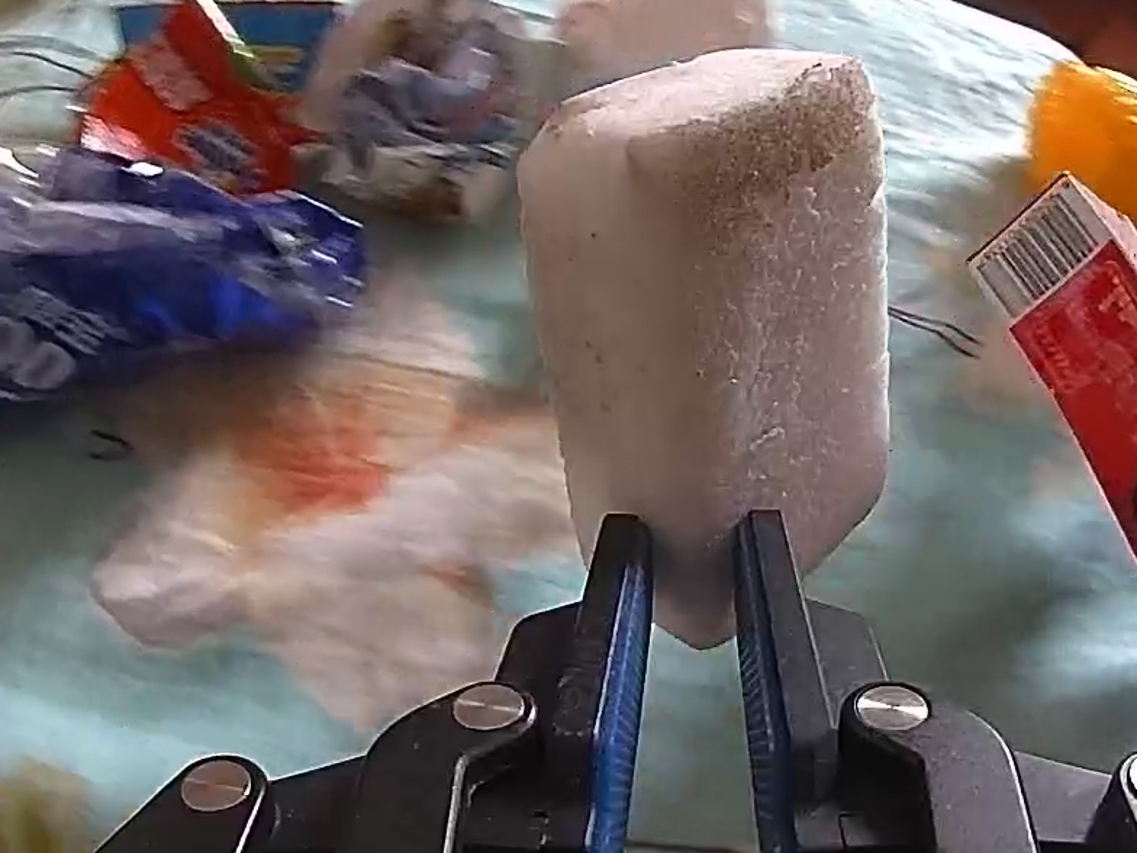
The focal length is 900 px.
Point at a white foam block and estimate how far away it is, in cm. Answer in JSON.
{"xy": [712, 289], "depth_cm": 10.1}
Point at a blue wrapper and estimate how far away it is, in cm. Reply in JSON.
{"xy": [74, 289], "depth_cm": 12.6}
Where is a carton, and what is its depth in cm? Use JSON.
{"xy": [1118, 361], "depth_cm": 16.7}
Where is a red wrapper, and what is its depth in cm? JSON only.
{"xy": [190, 100], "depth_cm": 17.5}
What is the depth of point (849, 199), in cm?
11.5
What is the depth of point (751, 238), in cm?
10.4
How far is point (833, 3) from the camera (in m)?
0.354
